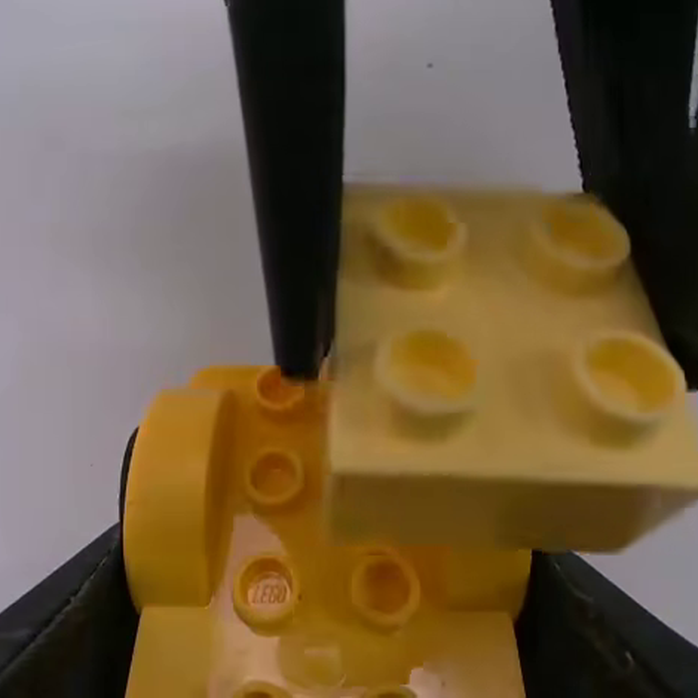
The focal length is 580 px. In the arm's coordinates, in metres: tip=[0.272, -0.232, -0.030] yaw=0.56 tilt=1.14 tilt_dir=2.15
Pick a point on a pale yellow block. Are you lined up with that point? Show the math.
Pale yellow block: pixel (530, 467)
Going straight down, the gripper lands at: (320, 557)
Error right in the picture: about 0.020 m
Error up in the picture: about -0.010 m (measured in the arm's xy plane; from this camera angle, the point appears above the landing spot)
Picture right, in the arm's axes = (cos(yaw), sin(yaw)) = (cos(0.56), sin(0.56)) = (0.847, 0.531)
Picture up, in the arm's axes = (-sin(yaw), cos(yaw)) = (-0.531, 0.847)
Move = error right * picture right + error up * picture up = 0.020 * (0.847, 0.531) + (-0.010) * (-0.531, 0.847) = (0.022, 0.002) m
Target = tip + move = (0.272, -0.232) + (0.022, 0.002) = (0.294, -0.230) m
Length of the move = sqrt(0.022^2 + 0.002^2) = 0.022 m
Lined up (within 0.02 m)? 0.022 >= 0.02, so no
